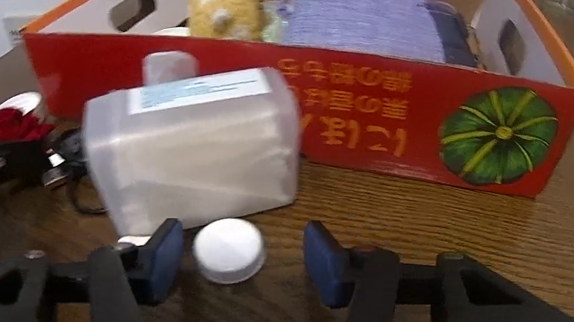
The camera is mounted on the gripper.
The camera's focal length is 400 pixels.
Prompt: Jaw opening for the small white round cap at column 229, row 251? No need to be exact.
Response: 30 mm

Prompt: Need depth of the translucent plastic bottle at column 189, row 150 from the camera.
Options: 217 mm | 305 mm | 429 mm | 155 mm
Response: 155 mm

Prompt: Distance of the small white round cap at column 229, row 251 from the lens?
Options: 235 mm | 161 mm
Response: 161 mm

